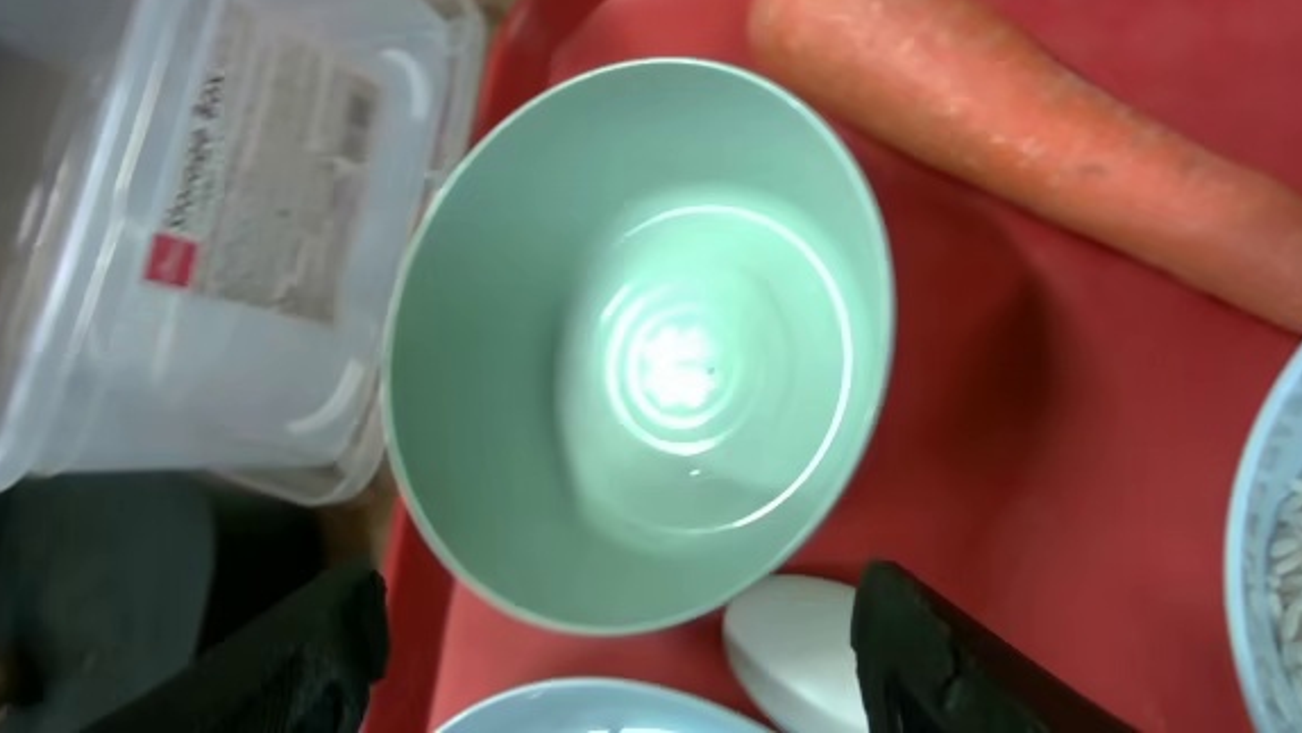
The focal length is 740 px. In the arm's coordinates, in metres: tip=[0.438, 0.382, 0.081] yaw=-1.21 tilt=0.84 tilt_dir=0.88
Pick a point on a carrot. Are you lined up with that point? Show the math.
Carrot: pixel (1033, 123)
Spot straight below the gripper: (738, 576)
Error right in the image ≈ 0.058 m
Error up in the image ≈ 0.082 m
Image right, in the arm's axes = (cos(yaw), sin(yaw)) = (cos(-1.21), sin(-1.21)) = (0.353, -0.936)
Image up, in the arm's axes = (-sin(yaw), cos(yaw)) = (0.936, 0.353)
Move = error right × image right + error up × image up = 0.058 × (0.353, -0.936) + 0.082 × (0.936, 0.353) = (0.097, -0.025) m
Goal = tip + move = (0.438, 0.382) + (0.097, -0.025) = (0.535, 0.357) m
Distance to move = √(0.097² + (-0.025)²) = 0.100 m
Lined up (within 0.02 m)? 0.100 ≥ 0.02, so no
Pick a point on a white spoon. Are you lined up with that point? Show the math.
White spoon: pixel (806, 641)
Spot straight below the gripper: (738, 576)
Error right in the image ≈ 0.004 m
Error up in the image ≈ -0.014 m
Image right, in the arm's axes = (cos(yaw), sin(yaw)) = (cos(-1.21), sin(-1.21)) = (0.353, -0.936)
Image up, in the arm's axes = (-sin(yaw), cos(yaw)) = (0.936, 0.353)
Move = error right × image right + error up × image up = 0.004 × (0.353, -0.936) + (-0.014) × (0.936, 0.353) = (-0.012, -0.009) m
Goal = tip + move = (0.438, 0.382) + (-0.012, -0.009) = (0.426, 0.373) m
Distance to move = √((-0.012)² + (-0.009)²) = 0.015 m
Lined up (within 0.02 m)? 0.015 < 0.02, so yes
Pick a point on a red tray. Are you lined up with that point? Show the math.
Red tray: pixel (987, 439)
Spot straight below the gripper: (738, 576)
Error right in the image ≈ 0.042 m
Error up in the image ≈ 0.027 m
Image right, in the arm's axes = (cos(yaw), sin(yaw)) = (cos(-1.21), sin(-1.21)) = (0.353, -0.936)
Image up, in the arm's axes = (-sin(yaw), cos(yaw)) = (0.936, 0.353)
Move = error right × image right + error up × image up = 0.042 × (0.353, -0.936) + 0.027 × (0.936, 0.353) = (0.040, -0.030) m
Goal = tip + move = (0.438, 0.382) + (0.040, -0.030) = (0.478, 0.352) m
Distance to move = √(0.040² + (-0.030)²) = 0.050 m
Lined up (within 0.02 m)? 0.050 ≥ 0.02, so no
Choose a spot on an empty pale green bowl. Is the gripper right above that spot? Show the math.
Empty pale green bowl: pixel (647, 348)
Spot straight below the gripper: (738, 576)
Error right in the image ≈ -0.036 m
Error up in the image ≈ 0.054 m
Image right, in the arm's axes = (cos(yaw), sin(yaw)) = (cos(-1.21), sin(-1.21)) = (0.353, -0.936)
Image up, in the arm's axes = (-sin(yaw), cos(yaw)) = (0.936, 0.353)
Move = error right × image right + error up × image up = -0.036 × (0.353, -0.936) + 0.054 × (0.936, 0.353) = (0.038, 0.053) m
Goal = tip + move = (0.438, 0.382) + (0.038, 0.053) = (0.476, 0.435) m
Distance to move = √(0.038² + 0.053²) = 0.065 m
Lined up (within 0.02 m)? 0.065 ≥ 0.02, so no
